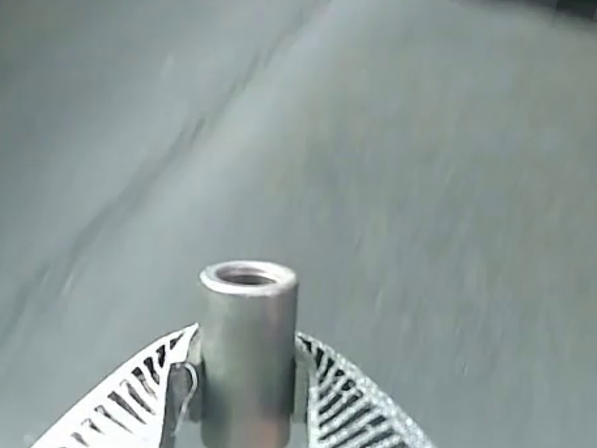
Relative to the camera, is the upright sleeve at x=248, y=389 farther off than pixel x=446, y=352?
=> No.
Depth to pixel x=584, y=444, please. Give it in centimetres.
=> 25.4
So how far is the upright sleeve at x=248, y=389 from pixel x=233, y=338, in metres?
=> 0.011
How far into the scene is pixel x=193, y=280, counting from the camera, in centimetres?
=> 29.6
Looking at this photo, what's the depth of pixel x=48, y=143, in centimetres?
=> 35.5
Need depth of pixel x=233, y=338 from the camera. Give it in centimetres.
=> 11.5
